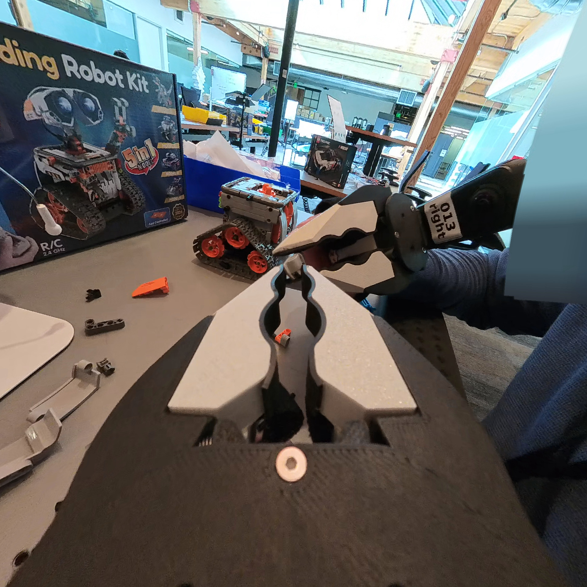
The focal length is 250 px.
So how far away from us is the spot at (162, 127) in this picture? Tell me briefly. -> About 385 mm.
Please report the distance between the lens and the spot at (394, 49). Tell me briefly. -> The spot at (394, 49) sits about 4826 mm away.
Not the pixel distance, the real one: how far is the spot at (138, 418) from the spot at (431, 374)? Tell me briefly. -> It's about 80 mm.
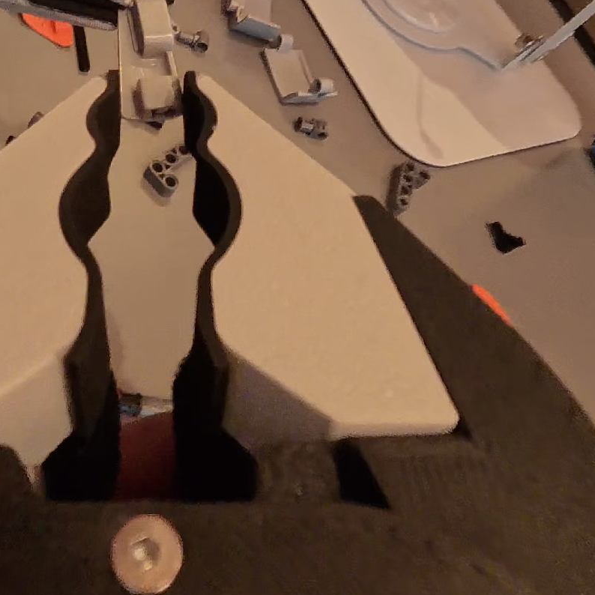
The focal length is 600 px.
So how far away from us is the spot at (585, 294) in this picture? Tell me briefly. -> About 352 mm.
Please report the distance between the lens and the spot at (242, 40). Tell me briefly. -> The spot at (242, 40) sits about 299 mm away.
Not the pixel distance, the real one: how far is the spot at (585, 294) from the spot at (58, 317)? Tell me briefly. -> It's about 326 mm.
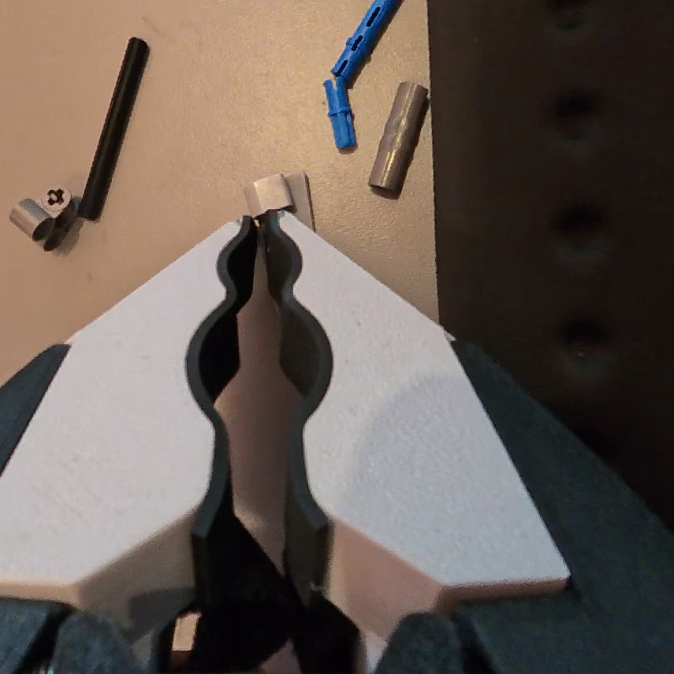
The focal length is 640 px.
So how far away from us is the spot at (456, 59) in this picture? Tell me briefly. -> About 131 mm.
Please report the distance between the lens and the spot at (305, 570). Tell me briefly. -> The spot at (305, 570) sits about 77 mm away.
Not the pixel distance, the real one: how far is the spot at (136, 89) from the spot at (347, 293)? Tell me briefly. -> It's about 89 mm.
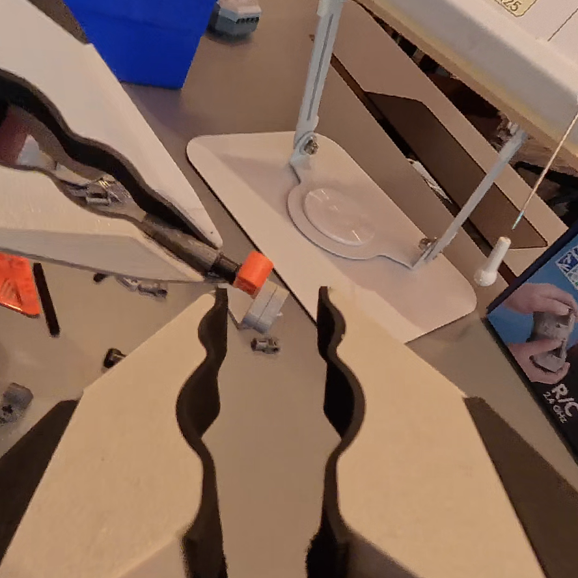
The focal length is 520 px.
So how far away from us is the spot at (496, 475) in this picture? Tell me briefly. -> About 77 mm.
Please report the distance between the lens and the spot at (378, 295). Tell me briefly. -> The spot at (378, 295) sits about 382 mm away.
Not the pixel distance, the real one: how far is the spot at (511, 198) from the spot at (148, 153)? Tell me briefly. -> It's about 532 mm.
